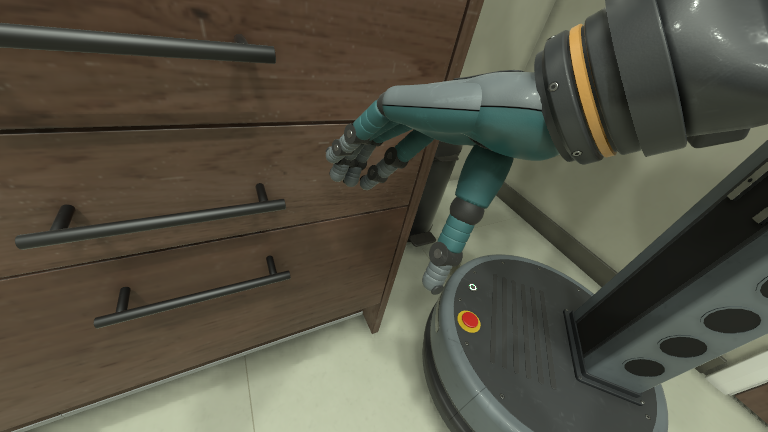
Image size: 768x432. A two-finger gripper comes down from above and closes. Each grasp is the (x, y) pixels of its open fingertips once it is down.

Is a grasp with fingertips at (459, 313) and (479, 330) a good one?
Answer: Yes

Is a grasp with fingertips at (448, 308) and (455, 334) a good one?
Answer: No

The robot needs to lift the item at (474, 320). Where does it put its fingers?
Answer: [[457, 312], [481, 331]]

